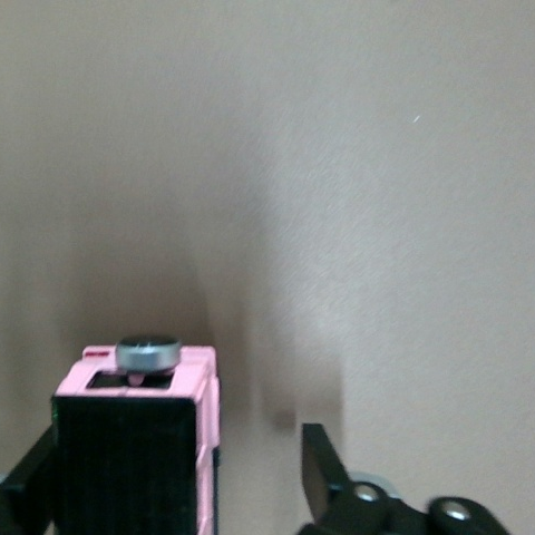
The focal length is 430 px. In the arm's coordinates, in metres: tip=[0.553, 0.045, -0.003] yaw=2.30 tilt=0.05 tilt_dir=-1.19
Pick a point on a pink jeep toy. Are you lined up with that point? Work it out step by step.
Pink jeep toy: at (137, 435)
Where the gripper would land: (187, 435)
Error right in the picture: about -0.008 m
Error up in the picture: about 0.022 m
Picture right, in the arm's axes = (cos(yaw), sin(yaw)) = (cos(2.30), sin(2.30)) = (-0.666, 0.746)
Picture up, in the arm's axes = (-sin(yaw), cos(yaw)) = (-0.746, -0.666)
Move = error right * picture right + error up * picture up = -0.008 * (-0.666, 0.746) + 0.022 * (-0.746, -0.666) = (-0.011, -0.021) m
Target = tip + move = (0.553, 0.045) + (-0.011, -0.021) = (0.542, 0.024) m
Length of the move = sqrt((-0.011)^2 + (-0.021)^2) = 0.024 m
Lined up (within 0.02 m)? 0.024 >= 0.02, so no
